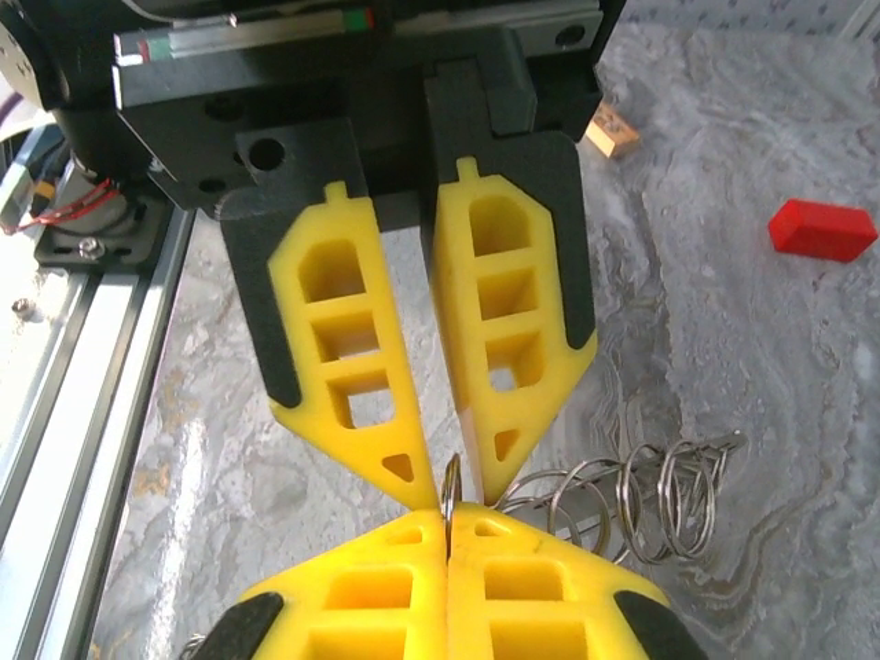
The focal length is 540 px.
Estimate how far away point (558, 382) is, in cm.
10.1
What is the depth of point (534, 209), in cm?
9.7
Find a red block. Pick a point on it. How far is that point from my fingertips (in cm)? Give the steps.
Where the fingertips would meet: at (447, 533), depth ≈ 9.3 cm
Red block: at (817, 230), depth ≈ 38.6 cm
Forward = object depth - fingertip depth = 38.6 - 9.3 = 29.3 cm
Right of the fingertips ≈ 27.2 cm
Down from the fingertips ≈ -10.8 cm
Straight-line distance = √(forward² + right² + down²) = √(29.3² + 27.2² + (-10.8)²) = 41.4 cm
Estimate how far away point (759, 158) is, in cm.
47.2
